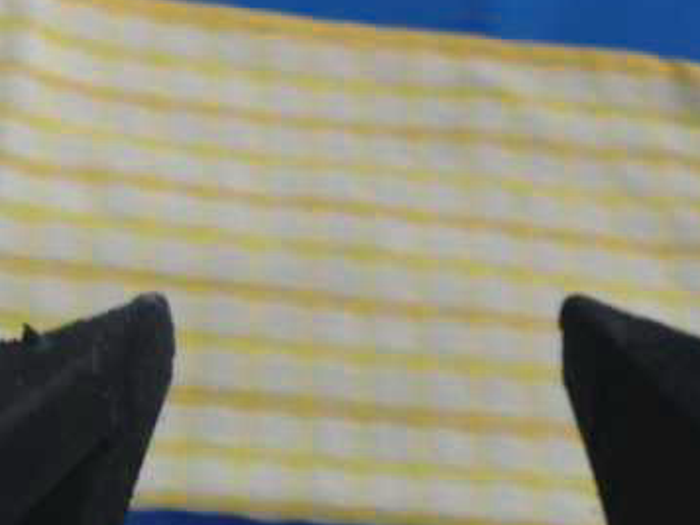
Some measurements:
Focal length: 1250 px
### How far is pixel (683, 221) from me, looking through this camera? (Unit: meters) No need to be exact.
0.33 m

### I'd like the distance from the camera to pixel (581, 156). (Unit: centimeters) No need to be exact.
34 cm

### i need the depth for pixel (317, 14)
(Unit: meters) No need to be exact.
0.35 m

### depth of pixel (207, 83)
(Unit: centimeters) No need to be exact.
33 cm

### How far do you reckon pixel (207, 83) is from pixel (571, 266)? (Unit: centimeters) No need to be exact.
11 cm

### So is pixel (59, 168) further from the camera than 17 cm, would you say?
yes

